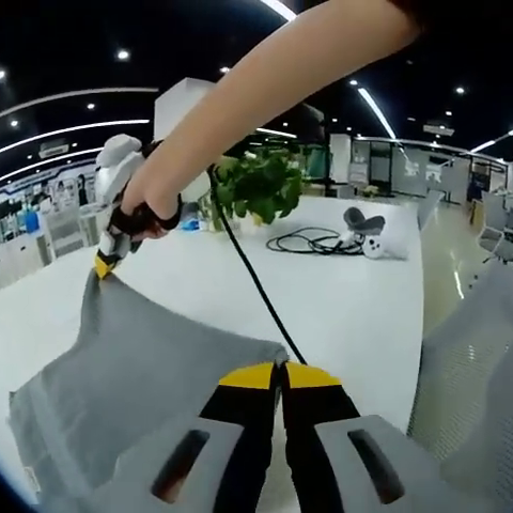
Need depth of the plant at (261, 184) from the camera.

Approx. 68 cm.

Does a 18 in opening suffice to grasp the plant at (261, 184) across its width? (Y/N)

Y.

